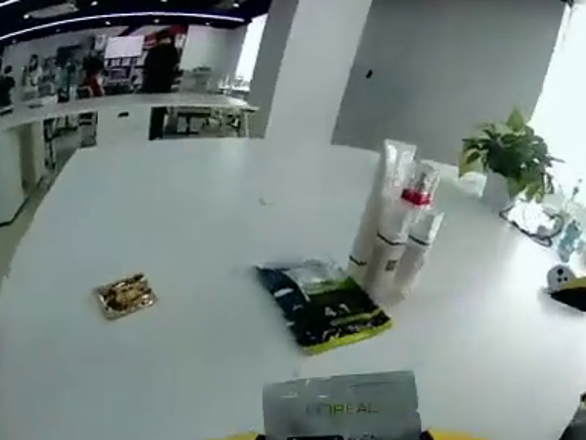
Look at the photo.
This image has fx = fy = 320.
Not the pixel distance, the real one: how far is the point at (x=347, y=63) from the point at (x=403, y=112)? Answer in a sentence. Going straight from the point at (x=347, y=63) to the point at (x=403, y=112) covers 75 centimeters.
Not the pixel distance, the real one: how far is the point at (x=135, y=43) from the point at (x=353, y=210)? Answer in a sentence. Going straight from the point at (x=135, y=43) to the point at (x=353, y=210) covers 482 centimeters.
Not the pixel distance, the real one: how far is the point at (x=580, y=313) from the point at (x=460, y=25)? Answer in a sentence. Going straight from the point at (x=580, y=313) to the point at (x=460, y=25) covers 298 centimeters.
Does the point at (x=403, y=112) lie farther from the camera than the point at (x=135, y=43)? No.
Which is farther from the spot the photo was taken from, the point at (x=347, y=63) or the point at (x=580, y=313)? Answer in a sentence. Of the point at (x=347, y=63) and the point at (x=580, y=313), the one sitting further away is the point at (x=347, y=63).
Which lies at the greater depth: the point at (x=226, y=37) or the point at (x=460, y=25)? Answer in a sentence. Of the point at (x=226, y=37) and the point at (x=460, y=25), the camera is farther from the point at (x=226, y=37).
